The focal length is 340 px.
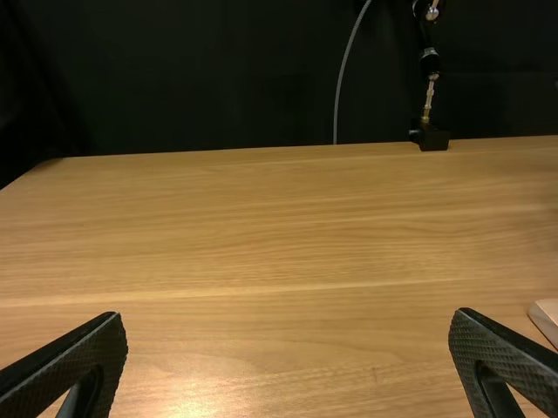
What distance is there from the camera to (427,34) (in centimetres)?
57.7

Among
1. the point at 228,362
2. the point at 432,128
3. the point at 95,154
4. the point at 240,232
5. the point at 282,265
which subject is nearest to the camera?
the point at 228,362

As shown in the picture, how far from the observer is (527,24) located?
0.63 metres

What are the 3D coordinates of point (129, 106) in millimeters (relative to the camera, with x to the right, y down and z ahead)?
(-293, -194, 653)

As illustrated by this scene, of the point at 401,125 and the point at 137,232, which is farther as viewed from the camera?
the point at 401,125

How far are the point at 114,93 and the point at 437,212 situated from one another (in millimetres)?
595

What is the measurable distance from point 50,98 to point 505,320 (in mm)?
772

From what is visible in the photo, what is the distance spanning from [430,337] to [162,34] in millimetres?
616

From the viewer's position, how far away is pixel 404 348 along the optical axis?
0.828 feet

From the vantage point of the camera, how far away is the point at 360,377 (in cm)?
23.5

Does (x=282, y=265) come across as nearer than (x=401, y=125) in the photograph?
Yes

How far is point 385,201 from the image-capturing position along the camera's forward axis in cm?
43.8

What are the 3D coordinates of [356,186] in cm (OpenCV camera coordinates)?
(10.3, -2.9, 47.6)

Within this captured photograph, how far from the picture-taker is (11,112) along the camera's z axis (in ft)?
1.65

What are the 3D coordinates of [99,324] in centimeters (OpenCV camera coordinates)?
(-4.0, 2.6, 7.4)

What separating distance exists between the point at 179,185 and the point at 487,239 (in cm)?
40.1

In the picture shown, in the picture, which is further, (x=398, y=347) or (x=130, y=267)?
(x=130, y=267)

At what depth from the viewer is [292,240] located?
37.4 centimetres

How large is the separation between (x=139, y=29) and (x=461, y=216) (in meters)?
0.59

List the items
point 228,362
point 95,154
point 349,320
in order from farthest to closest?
point 95,154, point 349,320, point 228,362

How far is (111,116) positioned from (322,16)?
43.7 centimetres

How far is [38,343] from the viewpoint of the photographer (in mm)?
268

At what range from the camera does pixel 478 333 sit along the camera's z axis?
0.231 ft
